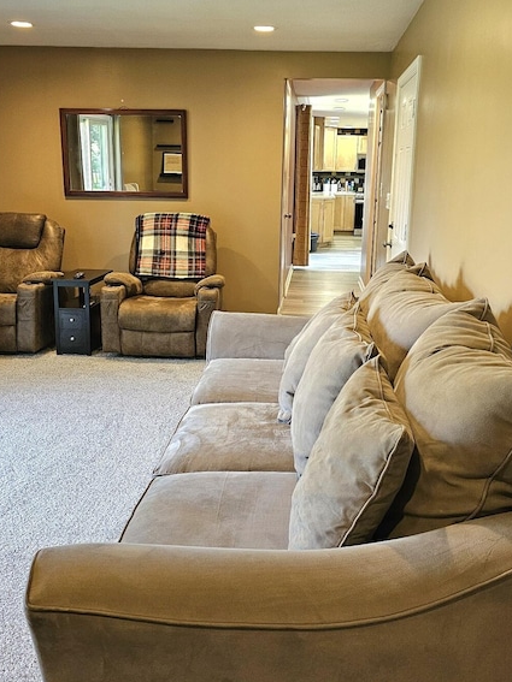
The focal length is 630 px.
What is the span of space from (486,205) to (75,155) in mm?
4324

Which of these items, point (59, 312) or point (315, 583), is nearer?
point (315, 583)

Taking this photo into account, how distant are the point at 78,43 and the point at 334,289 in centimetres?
402

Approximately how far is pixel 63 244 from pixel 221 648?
486cm

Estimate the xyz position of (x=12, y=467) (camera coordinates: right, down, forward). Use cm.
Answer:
(-114, 59, 301)

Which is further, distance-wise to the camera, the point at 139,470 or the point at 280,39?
the point at 280,39

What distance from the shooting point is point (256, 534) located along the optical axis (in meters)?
1.59

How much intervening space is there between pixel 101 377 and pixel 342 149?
429 inches

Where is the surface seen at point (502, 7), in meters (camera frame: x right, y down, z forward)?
(0.77, -1.04, 1.90)

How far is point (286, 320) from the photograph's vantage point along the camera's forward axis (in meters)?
3.21

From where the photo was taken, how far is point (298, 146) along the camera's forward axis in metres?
8.87

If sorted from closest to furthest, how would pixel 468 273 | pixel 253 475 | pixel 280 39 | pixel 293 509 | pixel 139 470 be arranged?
pixel 293 509 → pixel 253 475 → pixel 468 273 → pixel 139 470 → pixel 280 39

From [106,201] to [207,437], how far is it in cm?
396

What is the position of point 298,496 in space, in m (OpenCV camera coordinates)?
(0.10, 0.36, 1.45)

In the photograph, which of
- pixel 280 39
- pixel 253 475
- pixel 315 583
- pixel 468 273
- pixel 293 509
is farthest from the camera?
pixel 280 39

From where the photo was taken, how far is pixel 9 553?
2326mm

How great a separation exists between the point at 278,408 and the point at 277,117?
3694mm

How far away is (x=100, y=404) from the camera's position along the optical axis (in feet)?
12.6

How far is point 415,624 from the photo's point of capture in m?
1.11

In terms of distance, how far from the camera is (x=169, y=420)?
3.60 meters

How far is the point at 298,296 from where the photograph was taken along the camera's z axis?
7284 mm

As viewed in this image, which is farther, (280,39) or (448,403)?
(280,39)

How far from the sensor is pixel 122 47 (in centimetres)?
521
